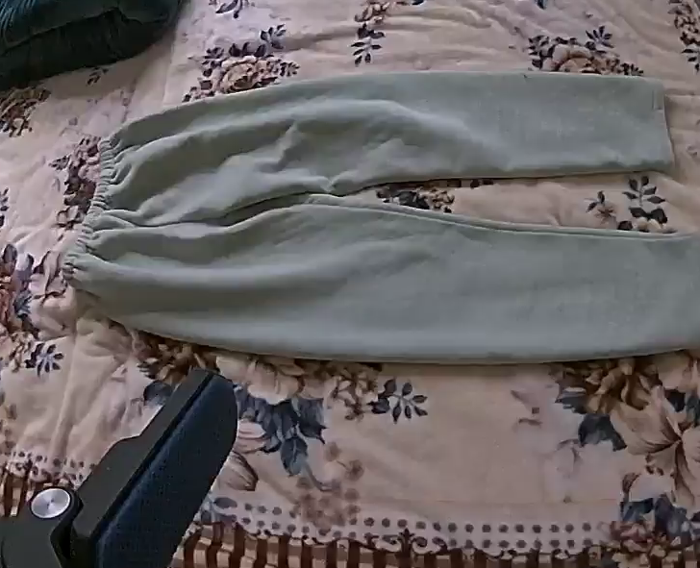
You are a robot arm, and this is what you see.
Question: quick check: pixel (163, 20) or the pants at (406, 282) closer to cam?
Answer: The pants at (406, 282).

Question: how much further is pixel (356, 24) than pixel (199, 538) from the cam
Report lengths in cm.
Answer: 29.8 cm.

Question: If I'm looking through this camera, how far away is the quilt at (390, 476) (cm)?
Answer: 71.0 cm.

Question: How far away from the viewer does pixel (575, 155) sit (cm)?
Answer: 82.6 cm.

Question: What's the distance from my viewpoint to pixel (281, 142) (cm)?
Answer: 92.8 cm.

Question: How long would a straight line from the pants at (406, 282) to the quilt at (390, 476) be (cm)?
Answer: 25.6 cm.

